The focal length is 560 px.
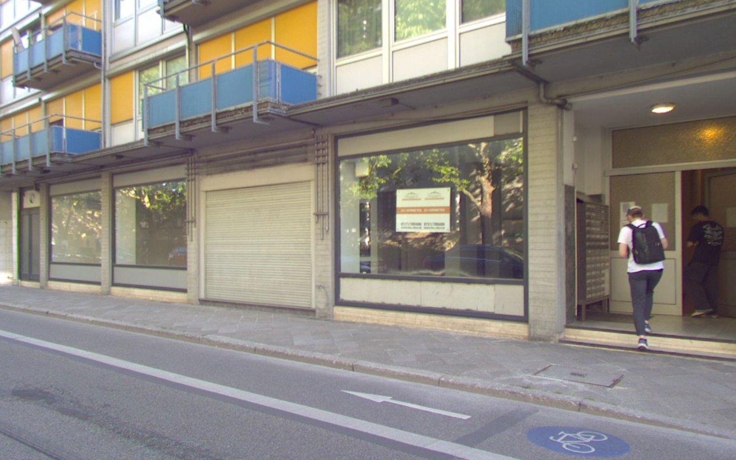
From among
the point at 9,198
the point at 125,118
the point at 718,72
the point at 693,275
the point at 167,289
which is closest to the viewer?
the point at 718,72

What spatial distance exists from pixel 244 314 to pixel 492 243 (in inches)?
325

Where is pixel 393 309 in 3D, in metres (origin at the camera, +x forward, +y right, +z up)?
(9.66, 0.42, -1.31)

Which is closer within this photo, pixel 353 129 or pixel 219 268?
pixel 353 129

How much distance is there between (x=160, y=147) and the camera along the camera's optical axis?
12014 mm

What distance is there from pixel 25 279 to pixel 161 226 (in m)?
5.01

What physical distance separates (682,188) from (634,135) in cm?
113

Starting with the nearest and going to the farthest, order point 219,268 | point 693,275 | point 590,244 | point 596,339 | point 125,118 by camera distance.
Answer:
point 596,339, point 590,244, point 693,275, point 219,268, point 125,118

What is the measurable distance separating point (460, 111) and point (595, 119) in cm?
232

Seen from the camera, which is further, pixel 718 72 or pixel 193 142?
pixel 193 142

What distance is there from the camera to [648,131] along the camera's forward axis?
9.81m

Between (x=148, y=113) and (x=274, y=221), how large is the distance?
3552mm

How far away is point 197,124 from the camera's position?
10.6 meters

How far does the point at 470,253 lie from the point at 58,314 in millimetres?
10189

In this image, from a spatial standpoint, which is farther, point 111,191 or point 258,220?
point 111,191

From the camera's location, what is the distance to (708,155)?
9277 millimetres

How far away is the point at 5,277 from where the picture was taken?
19.8 m

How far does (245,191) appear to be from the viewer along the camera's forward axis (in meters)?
11.9

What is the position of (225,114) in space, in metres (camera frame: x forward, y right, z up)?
(10.15, -2.62, 2.07)

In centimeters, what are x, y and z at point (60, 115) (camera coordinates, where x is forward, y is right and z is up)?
(1687, -972, 354)

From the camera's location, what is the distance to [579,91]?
26.2 feet

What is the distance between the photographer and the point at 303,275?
428 inches

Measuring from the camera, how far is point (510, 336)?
8502mm
